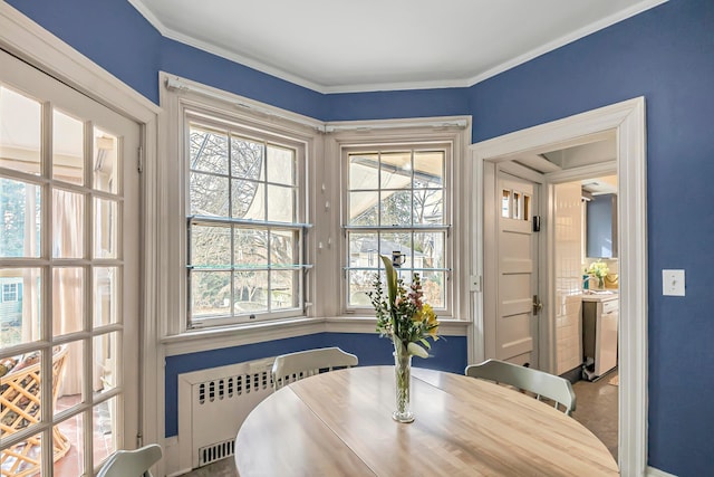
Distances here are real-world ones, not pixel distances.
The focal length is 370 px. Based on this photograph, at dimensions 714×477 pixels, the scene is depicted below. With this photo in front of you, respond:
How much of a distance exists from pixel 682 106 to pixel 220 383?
291 centimetres

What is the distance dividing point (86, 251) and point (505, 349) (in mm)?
2787

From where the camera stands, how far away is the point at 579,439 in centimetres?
112

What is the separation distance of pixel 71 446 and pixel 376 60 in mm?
2626

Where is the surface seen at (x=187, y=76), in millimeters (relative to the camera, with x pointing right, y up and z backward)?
(-1007, 964, -2223)

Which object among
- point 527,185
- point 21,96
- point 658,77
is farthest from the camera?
point 527,185

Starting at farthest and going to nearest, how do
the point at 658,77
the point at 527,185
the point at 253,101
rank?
1. the point at 527,185
2. the point at 253,101
3. the point at 658,77

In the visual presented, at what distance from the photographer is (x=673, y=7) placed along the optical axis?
1.83 metres

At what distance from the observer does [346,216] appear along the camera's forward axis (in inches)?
112

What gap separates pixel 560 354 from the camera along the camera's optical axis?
11.7 feet

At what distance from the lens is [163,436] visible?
6.83ft

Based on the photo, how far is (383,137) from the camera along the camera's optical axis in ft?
9.17

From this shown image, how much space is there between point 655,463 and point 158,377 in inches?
104

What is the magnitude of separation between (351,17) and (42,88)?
57.9 inches

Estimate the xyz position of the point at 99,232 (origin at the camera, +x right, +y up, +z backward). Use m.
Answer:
(-1.21, 0.03, -1.76)

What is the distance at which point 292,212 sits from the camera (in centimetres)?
277

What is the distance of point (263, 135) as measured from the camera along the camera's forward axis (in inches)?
103

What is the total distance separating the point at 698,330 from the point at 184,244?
2.71 metres

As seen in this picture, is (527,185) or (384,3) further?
(527,185)

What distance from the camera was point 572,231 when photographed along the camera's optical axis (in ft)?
12.5

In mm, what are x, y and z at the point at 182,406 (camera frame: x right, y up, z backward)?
(-1009, -967, -2156)

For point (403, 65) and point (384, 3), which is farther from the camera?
point (403, 65)

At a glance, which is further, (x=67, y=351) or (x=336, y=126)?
(x=336, y=126)
